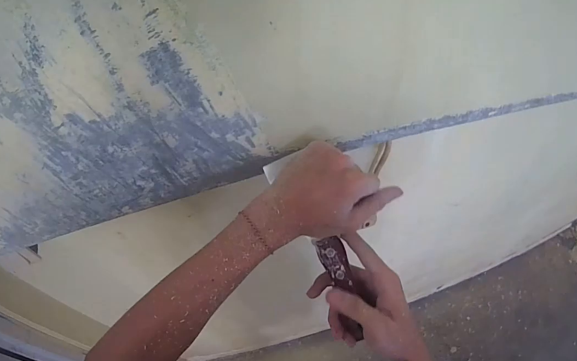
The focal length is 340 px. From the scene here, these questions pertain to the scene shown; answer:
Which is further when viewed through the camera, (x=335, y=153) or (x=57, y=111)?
(x=335, y=153)

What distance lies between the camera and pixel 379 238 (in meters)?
0.763

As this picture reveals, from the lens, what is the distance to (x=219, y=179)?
338 mm

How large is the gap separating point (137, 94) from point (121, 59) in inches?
1.34

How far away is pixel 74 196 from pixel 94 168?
50 mm

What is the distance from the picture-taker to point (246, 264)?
286 millimetres

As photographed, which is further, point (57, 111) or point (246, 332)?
point (246, 332)

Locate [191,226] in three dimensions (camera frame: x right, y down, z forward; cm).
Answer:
(-15.2, 7.2, 51.2)

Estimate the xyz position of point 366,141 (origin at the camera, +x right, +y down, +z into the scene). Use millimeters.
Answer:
(82, -42, 350)

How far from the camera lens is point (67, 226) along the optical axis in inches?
12.80

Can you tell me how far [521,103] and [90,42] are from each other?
1.585 feet

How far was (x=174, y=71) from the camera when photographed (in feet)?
0.760

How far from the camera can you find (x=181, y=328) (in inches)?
10.50

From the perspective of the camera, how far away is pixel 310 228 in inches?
11.59

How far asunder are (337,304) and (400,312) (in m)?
0.061

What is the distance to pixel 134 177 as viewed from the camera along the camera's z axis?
0.994 ft

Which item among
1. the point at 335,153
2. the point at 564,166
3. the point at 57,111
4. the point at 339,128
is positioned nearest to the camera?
the point at 57,111

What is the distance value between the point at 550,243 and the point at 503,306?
1.791 ft

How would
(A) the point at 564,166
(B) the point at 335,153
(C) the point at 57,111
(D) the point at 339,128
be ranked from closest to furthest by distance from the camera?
(C) the point at 57,111 → (B) the point at 335,153 → (D) the point at 339,128 → (A) the point at 564,166

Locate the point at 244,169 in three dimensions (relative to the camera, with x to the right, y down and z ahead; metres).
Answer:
(-0.044, -0.011, 0.337)

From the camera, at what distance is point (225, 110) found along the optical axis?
0.900 ft

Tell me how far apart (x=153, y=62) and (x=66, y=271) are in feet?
1.511
